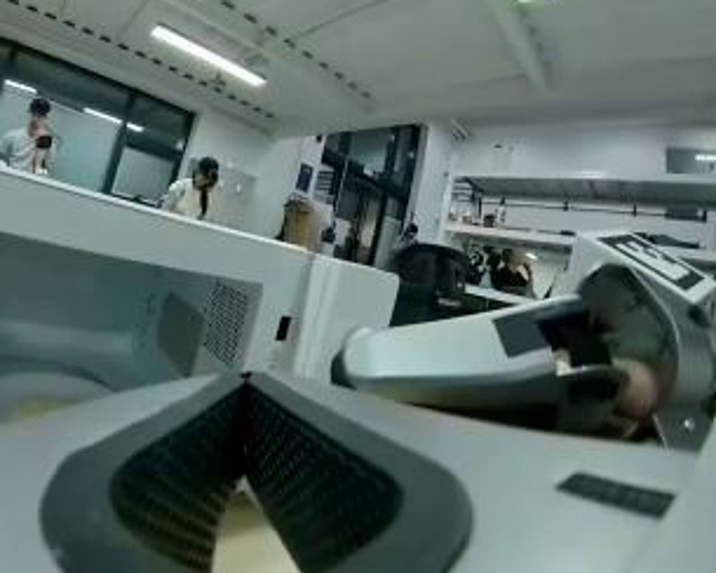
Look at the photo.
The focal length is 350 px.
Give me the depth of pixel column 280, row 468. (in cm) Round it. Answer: 10 cm.
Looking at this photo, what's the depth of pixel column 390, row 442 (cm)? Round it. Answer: 8 cm.
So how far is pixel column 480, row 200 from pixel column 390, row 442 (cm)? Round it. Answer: 315 cm.
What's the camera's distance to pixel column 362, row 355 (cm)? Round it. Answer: 13 cm.
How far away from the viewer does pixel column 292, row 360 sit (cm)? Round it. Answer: 31 cm.
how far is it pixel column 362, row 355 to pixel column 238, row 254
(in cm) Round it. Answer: 16 cm.
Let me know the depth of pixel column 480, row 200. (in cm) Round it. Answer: 298 cm.
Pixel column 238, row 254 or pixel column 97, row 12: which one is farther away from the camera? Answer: Pixel column 97, row 12.
